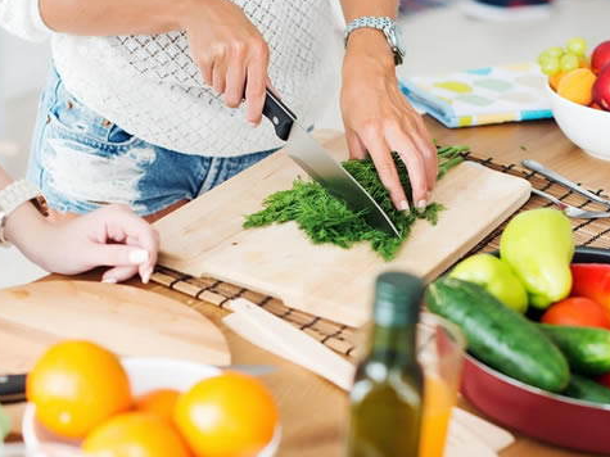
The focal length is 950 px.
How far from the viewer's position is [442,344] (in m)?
0.74

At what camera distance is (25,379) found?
91 cm

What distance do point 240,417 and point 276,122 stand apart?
0.68 m

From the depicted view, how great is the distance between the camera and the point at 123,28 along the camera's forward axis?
1.39 meters

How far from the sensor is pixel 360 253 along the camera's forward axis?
125 centimetres

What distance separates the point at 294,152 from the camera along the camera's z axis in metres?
1.35

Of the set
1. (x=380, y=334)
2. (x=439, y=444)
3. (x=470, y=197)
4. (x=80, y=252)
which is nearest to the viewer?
(x=380, y=334)

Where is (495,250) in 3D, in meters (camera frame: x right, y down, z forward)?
(0.25, 0.03, 1.25)

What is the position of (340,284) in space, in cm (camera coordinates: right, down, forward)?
(4, 7, 118)

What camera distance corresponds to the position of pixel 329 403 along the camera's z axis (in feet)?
3.23

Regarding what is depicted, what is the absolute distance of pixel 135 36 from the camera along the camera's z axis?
1504 mm

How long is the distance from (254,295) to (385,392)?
0.55 meters

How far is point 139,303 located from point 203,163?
1.83ft

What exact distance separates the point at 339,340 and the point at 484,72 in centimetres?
101

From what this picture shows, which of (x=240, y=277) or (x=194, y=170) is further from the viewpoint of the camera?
(x=194, y=170)

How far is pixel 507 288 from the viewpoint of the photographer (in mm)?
1007

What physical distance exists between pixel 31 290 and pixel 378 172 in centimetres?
52

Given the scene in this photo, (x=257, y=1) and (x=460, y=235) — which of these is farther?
(x=257, y=1)

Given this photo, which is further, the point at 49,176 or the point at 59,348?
the point at 49,176

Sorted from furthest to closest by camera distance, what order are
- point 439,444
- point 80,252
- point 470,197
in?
point 470,197 → point 80,252 → point 439,444

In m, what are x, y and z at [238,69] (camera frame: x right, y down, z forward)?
(-0.09, -0.22, 1.29)

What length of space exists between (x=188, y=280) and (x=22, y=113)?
2.71m

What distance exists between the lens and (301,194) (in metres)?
1.35
